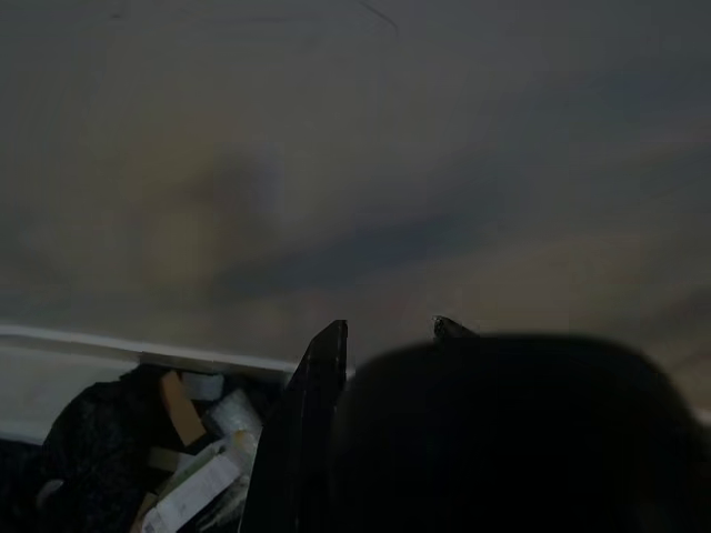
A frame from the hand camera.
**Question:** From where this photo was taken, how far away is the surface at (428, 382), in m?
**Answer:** 0.093 metres.

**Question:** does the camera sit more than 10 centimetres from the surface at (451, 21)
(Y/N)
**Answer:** Y.

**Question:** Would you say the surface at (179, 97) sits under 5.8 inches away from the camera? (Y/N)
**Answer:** N.

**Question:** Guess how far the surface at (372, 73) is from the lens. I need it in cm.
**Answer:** 23.0 centimetres.

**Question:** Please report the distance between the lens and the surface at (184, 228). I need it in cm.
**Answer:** 38.3 centimetres.

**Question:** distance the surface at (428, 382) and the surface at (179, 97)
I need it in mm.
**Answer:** 235 millimetres.

